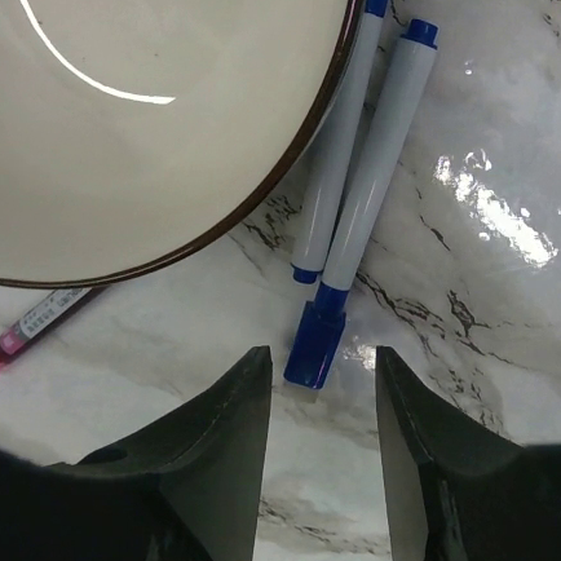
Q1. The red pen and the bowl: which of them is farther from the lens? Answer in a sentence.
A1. Of the pair the red pen and the bowl, the one farther out is the red pen.

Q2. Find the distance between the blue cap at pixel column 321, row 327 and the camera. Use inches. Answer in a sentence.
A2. The blue cap at pixel column 321, row 327 sits 5.9 in from the camera.

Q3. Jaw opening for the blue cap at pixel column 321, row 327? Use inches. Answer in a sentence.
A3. In reality, the blue cap at pixel column 321, row 327 is 0.5 in wide.

